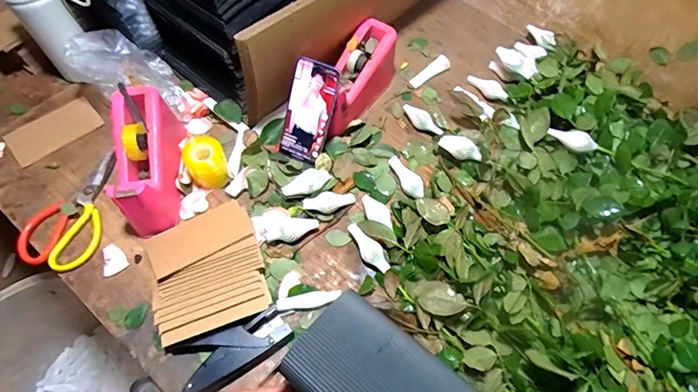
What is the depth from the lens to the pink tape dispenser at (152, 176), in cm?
59.5
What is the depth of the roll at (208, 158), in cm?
63.3
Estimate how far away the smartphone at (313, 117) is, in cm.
64.2
